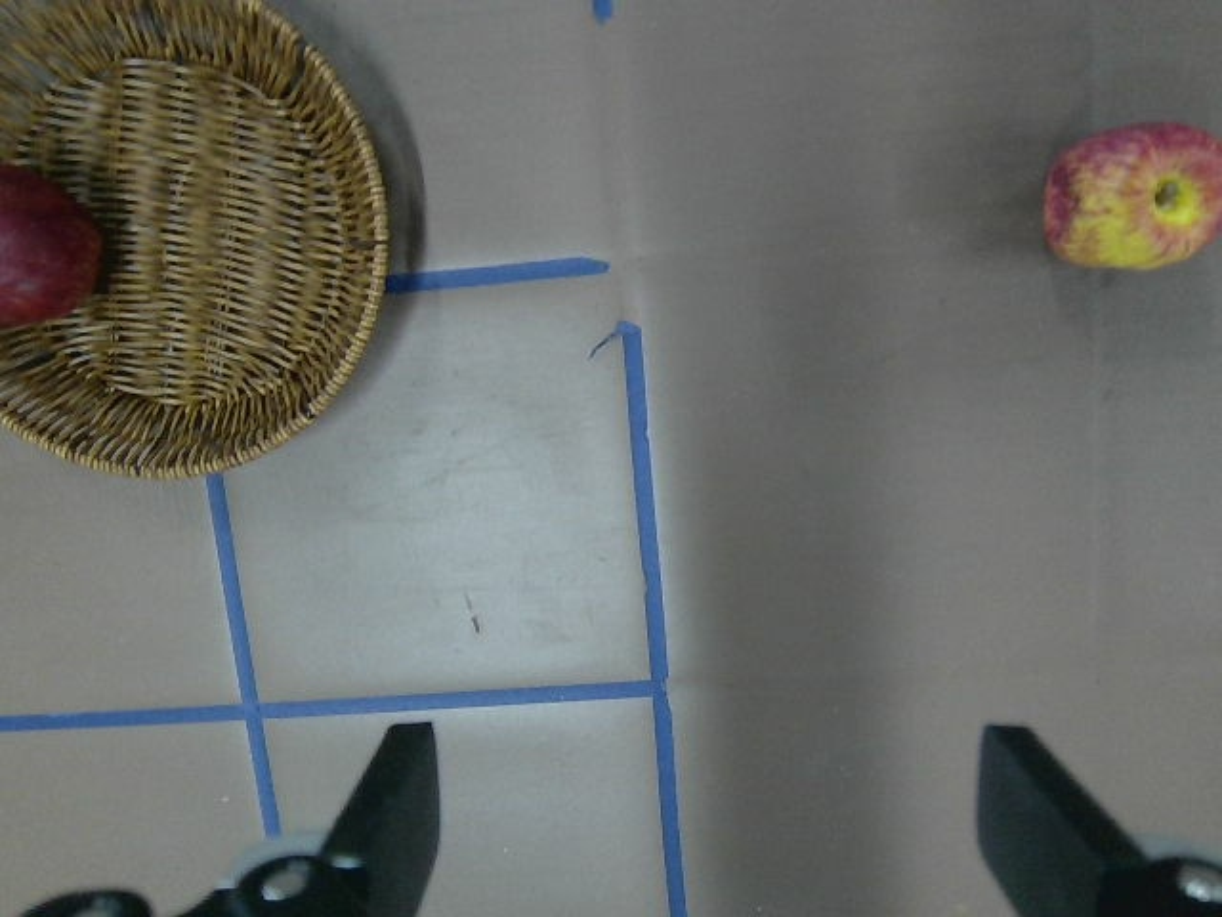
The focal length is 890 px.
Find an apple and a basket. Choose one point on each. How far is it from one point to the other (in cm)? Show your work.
Apple: at (1131, 191), depth ≈ 37.7 cm
Basket: at (210, 138), depth ≈ 44.7 cm
Offset across the image ≈ 42.7 cm
Depth offset = 44.7 - 37.7 = 7.0 cm
Total distance = √(offset across the image² + depth offset²) = √(42.7² + 7.0²) = 43.3 cm
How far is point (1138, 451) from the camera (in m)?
0.459
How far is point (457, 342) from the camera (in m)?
0.465
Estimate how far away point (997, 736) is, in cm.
13.9
